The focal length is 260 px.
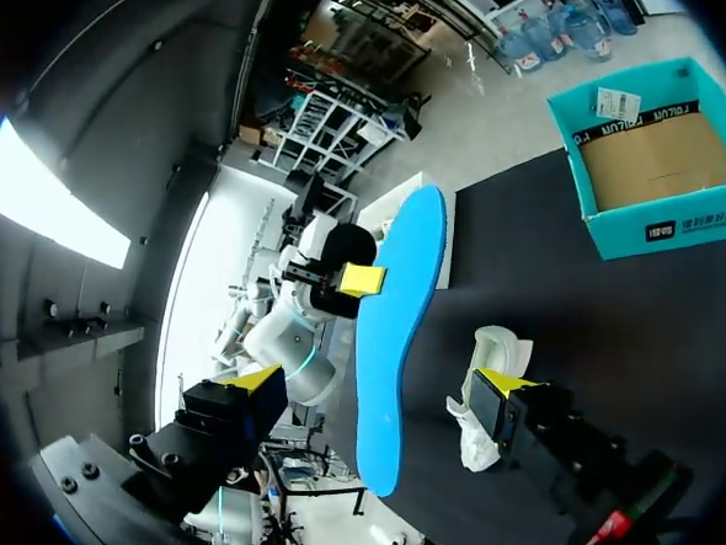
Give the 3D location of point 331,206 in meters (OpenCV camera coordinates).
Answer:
(-0.548, -1.146, 4.347)

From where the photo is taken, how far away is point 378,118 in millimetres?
3034

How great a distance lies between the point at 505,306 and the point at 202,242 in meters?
4.911

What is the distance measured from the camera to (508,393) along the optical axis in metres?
0.073

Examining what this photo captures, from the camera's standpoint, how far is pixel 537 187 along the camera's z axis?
476 millimetres

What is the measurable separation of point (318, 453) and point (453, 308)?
75.29 inches

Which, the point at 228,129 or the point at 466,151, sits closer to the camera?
the point at 466,151

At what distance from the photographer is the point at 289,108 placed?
118.74 inches

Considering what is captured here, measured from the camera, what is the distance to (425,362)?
640 millimetres

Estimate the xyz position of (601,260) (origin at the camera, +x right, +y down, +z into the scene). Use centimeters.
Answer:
(41.9, -2.5, 31.2)

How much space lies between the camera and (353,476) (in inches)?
68.71

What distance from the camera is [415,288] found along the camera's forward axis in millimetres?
163

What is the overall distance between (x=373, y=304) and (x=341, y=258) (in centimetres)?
11.5

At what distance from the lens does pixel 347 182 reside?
4753 mm

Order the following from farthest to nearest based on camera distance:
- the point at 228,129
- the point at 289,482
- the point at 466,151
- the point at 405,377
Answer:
the point at 228,129, the point at 289,482, the point at 466,151, the point at 405,377

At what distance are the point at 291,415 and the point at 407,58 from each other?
595.4 cm

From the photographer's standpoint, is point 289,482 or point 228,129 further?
point 228,129

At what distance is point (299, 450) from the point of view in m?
1.859

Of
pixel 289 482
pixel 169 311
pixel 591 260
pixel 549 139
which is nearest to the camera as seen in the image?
pixel 591 260

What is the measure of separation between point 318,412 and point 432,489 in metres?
0.923

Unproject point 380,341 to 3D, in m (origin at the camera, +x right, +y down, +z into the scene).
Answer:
(0.013, 0.051, 0.185)

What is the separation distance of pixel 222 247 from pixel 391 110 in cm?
364.3

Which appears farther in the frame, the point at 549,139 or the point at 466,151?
the point at 466,151
